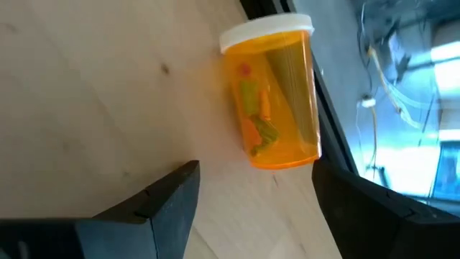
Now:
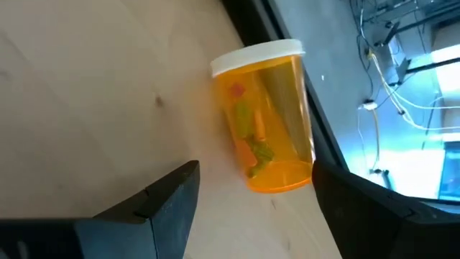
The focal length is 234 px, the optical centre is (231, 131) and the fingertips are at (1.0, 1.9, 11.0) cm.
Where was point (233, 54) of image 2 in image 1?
[243, 26]
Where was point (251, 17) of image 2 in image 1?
out of view
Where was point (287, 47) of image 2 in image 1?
[297, 22]
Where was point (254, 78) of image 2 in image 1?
[263, 52]
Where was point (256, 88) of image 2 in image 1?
[264, 63]
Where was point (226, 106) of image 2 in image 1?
[232, 81]
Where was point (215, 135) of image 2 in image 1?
[220, 112]
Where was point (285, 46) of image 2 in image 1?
[294, 20]
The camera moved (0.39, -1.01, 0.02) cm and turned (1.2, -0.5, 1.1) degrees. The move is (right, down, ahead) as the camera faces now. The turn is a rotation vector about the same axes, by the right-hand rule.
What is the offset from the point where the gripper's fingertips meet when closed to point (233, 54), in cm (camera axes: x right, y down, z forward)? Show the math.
Same point in image 1: (243, 26)
Lens distortion: small
Without the rotation = (243, 26) rotated by (-1.2, 0.5, -1.1) degrees = (243, 32)
Parallax in y = 32 - 54 = -22 px
Pixels from centre = 32 - 131 = -99 px
Depth = (focal length · move down - pixels from centre · move ahead) / parallax = (234 · (-1.01) - (-99) · 0.02) / (-22) = (-236.34 - (-1.98)) / (-22) = -234.36 / (-22) = 10.7 cm
Right of the camera = (x - centre x) · depth / focal length = (233 - 231) · 10.7 / 234 = 0.1 cm
Down from the camera = (y - centre y) · depth / focal length = (54 - 131) · 10.7 / 234 = -3.5 cm
Offset = (right, down, depth) - fingertips = (0.1, -3.5, 10.7) - (1.0, 1.9, 11.0) = (-0.9, -5.4, -0.3) cm
Between the fingers? no
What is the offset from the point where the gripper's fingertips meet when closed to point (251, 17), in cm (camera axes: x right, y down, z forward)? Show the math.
Same point in image 1: out of view, so can't triangulate
Depth by eye ≈ 13.8 cm
Right of the camera = (x - centre x) · depth / focal length = (251 - 231) · 13.8 / 234 = 1.2 cm
Down from the camera = (y - centre y) · depth / focal length = (17 - 131) · 13.8 / 234 = -6.7 cm
Offset = (right, down, depth) - fingertips = (1.2, -6.7, 13.8) - (1.0, 1.9, 11.0) = (0.2, -8.6, 2.8) cm
Between the fingers? no
